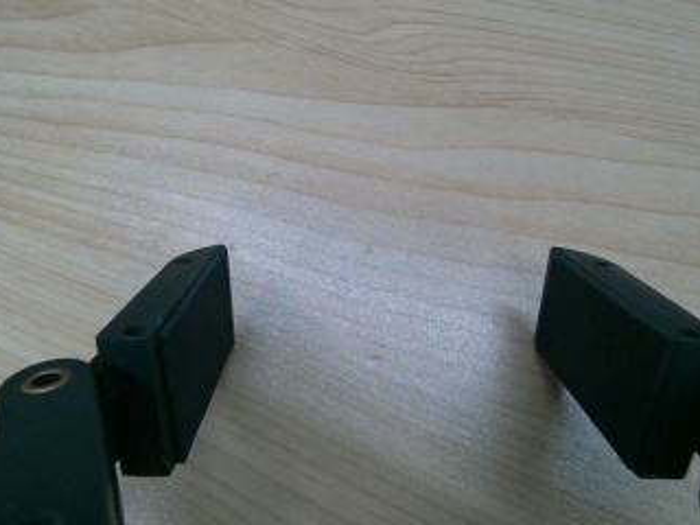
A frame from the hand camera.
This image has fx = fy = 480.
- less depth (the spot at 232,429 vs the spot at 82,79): the spot at 232,429
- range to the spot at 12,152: 12.8 cm
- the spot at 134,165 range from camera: 12.7 cm
